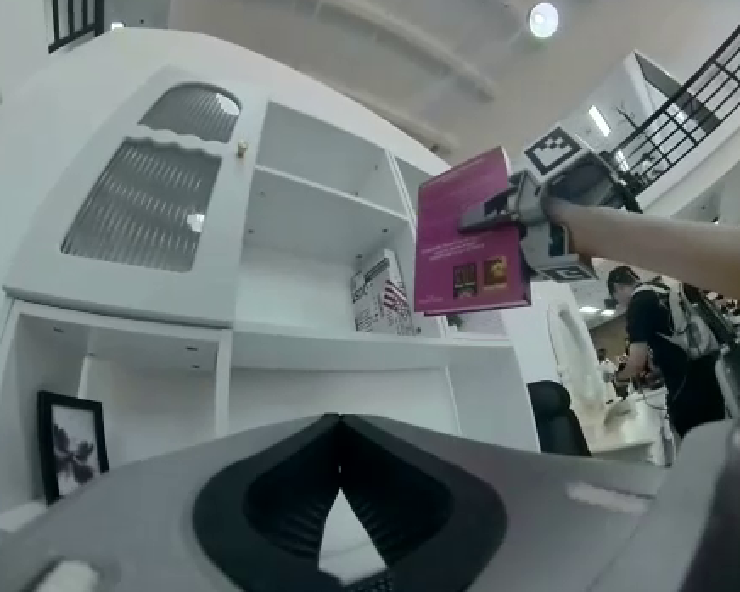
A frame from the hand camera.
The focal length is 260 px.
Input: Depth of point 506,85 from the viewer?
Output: 3935 mm
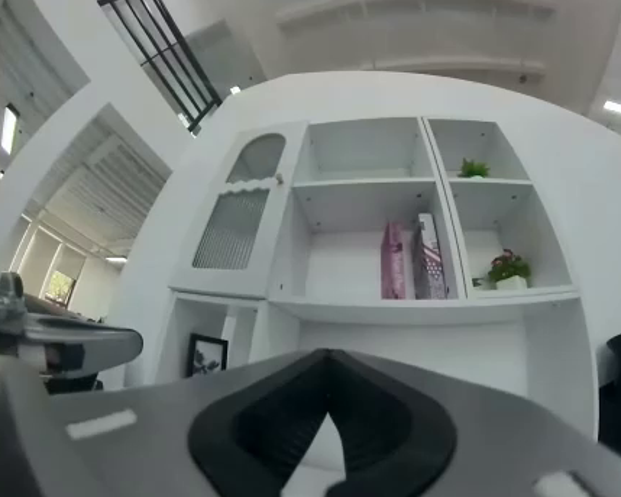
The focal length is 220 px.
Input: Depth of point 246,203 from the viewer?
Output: 599 mm
